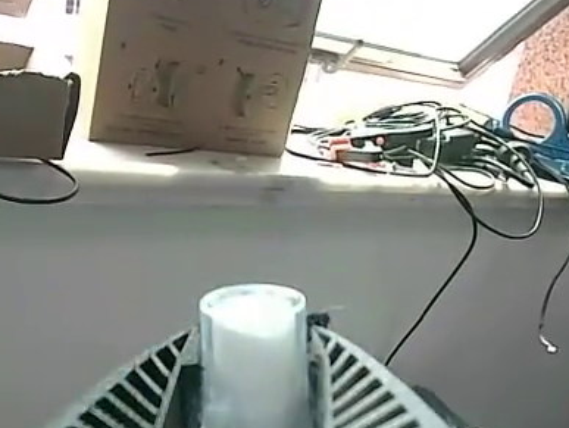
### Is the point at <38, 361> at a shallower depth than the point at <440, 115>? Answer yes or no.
Yes

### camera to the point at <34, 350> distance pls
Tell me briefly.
Estimated at 47.1 cm.

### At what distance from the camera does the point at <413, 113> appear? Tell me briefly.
Close to 68.3 cm.

